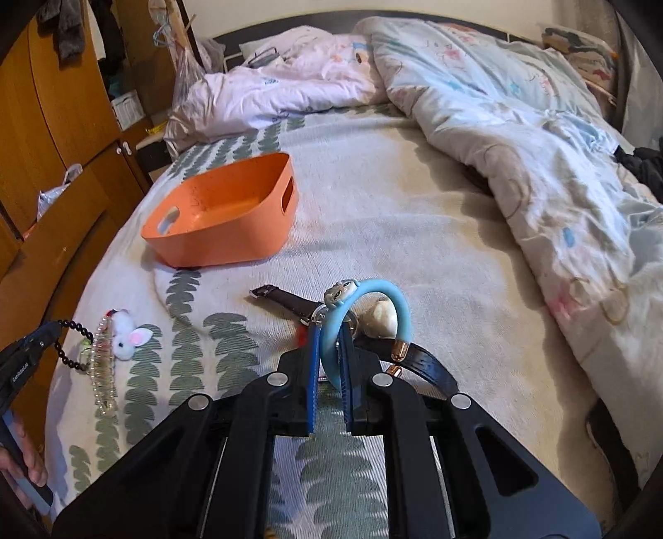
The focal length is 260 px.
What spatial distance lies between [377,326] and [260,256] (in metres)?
0.150

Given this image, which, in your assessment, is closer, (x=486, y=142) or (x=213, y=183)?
(x=486, y=142)

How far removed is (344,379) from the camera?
0.275 ft

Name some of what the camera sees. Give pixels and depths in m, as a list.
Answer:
- watch (286, 301): 0.213 m

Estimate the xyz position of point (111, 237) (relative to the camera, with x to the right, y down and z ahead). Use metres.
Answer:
(-0.995, -0.132, 0.868)

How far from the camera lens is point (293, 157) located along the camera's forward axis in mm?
452

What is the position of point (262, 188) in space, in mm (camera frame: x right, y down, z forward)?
(-92, -111, 347)

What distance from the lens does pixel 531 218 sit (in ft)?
0.658

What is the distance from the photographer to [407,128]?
490 mm

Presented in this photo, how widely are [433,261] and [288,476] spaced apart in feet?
0.719

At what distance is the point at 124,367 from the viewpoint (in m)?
0.205

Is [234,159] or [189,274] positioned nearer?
[189,274]

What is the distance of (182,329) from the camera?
23.5cm

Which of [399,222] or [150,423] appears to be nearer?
[150,423]

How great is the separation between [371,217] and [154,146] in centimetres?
138.8

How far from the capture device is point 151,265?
0.303m

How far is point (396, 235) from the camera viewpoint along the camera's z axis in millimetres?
263

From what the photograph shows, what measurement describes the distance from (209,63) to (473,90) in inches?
43.90
